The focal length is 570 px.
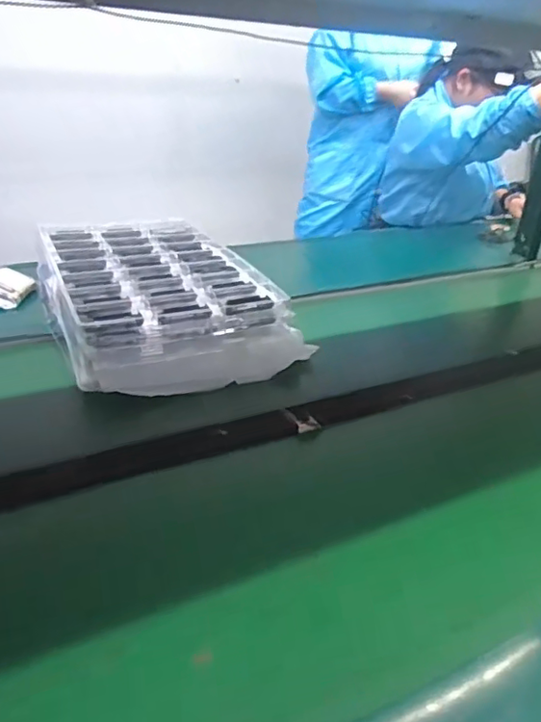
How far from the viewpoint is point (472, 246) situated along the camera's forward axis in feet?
4.521

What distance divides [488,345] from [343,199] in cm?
81.7

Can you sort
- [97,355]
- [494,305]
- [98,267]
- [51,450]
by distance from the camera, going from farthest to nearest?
1. [494,305]
2. [98,267]
3. [51,450]
4. [97,355]

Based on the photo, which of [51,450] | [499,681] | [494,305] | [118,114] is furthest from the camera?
[118,114]

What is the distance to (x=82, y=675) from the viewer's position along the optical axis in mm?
392

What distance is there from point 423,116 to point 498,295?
1.726 feet

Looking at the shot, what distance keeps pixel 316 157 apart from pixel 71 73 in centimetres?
102.5

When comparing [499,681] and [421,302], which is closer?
[499,681]

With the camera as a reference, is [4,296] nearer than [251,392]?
No

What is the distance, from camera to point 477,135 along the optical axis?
1242 millimetres

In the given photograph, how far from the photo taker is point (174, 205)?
8.604ft

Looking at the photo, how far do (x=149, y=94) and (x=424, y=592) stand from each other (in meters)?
2.304

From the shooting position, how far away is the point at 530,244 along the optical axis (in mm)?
1204

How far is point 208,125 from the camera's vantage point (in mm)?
2453

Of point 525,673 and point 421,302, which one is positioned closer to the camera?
point 525,673

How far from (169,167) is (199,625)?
2.363 meters

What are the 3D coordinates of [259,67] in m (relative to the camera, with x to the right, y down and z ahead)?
(-0.045, -1.181, 2.297)

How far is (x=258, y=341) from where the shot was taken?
0.781 metres

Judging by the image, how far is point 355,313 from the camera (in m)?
1.178

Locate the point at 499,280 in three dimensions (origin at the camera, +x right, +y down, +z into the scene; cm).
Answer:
(48.7, -17.1, 121.5)

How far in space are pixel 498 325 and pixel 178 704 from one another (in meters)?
1.057

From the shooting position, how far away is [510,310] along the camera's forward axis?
122.7 centimetres

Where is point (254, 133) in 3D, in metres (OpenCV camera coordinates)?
(-0.070, -0.999, 2.502)
